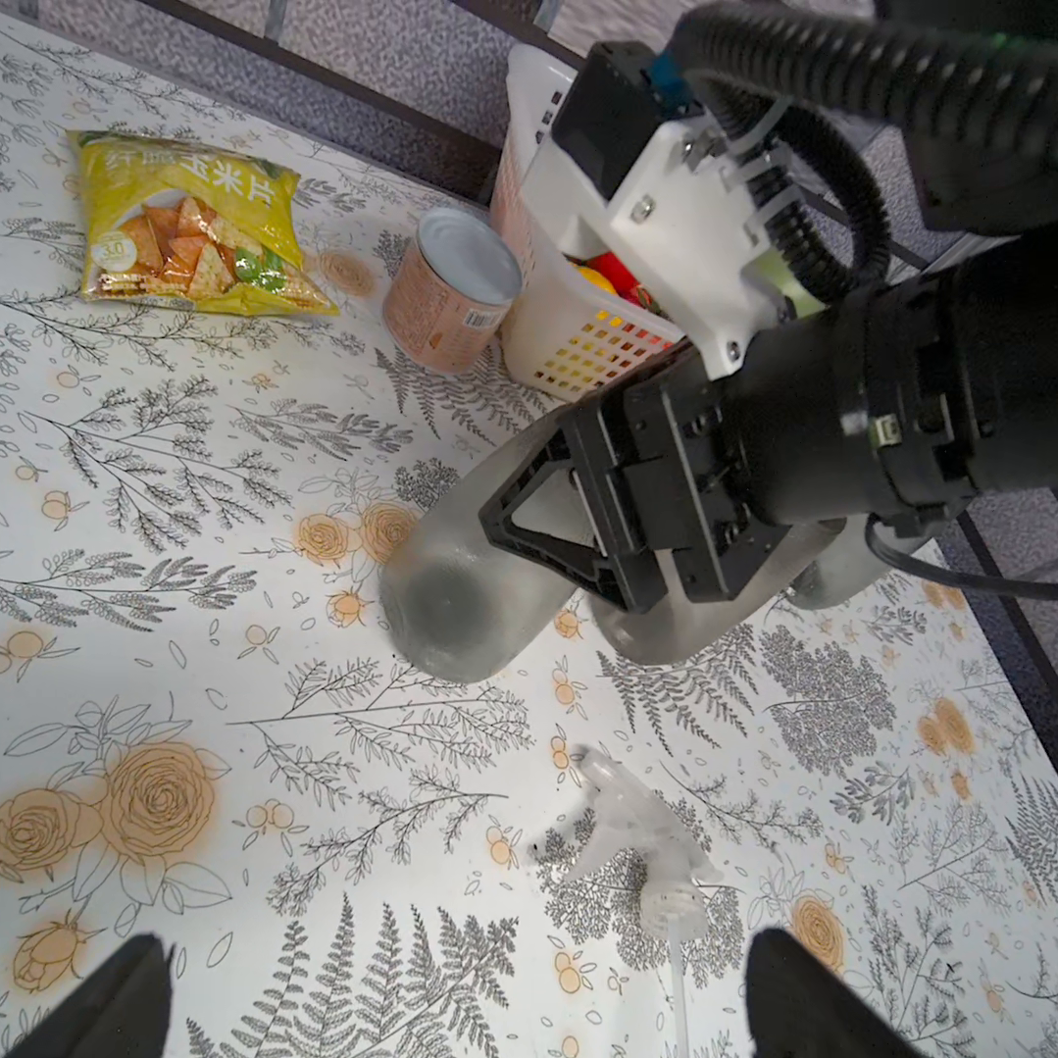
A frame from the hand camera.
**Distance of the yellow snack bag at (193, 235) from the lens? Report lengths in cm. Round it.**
34

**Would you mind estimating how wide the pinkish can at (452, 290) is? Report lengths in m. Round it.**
0.07

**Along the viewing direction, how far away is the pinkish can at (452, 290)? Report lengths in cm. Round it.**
40

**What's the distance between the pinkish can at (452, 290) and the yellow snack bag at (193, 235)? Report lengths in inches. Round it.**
6

